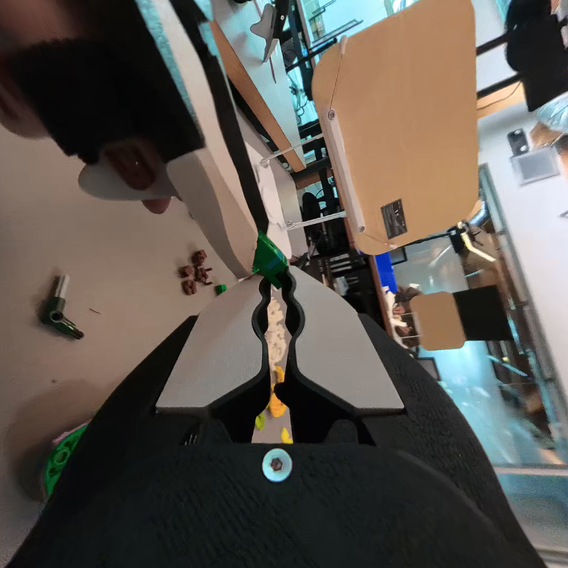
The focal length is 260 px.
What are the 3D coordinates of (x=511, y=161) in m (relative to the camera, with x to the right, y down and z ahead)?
(2.850, -1.537, 3.296)

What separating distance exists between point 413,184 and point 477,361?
3861 mm

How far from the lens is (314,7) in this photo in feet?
12.113

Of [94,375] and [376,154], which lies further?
[376,154]

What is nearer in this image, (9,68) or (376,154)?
(9,68)

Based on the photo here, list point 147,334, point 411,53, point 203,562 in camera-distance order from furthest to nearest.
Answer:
point 411,53 → point 147,334 → point 203,562

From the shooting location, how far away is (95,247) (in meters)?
0.183

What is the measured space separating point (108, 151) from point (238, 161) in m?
0.051

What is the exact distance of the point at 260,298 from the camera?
103mm

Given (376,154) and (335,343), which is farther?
(376,154)

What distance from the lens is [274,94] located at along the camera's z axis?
0.600 m

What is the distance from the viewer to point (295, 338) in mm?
85

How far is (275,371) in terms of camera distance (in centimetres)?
39.1

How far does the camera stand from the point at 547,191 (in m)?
3.138

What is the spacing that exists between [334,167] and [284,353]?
1.085ft

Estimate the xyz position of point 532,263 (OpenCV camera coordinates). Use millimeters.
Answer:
(2983, -241, 3143)

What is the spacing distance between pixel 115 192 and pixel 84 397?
0.444ft

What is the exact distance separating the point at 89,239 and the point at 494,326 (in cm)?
171.6

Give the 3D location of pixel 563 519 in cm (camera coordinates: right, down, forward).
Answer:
(347.1, 294.1, 320.1)

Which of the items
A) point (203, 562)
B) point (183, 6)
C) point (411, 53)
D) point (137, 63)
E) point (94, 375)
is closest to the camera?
point (203, 562)

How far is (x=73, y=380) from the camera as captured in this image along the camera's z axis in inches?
5.97

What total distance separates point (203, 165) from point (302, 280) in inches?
2.40

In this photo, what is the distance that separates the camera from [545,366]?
308.1 cm
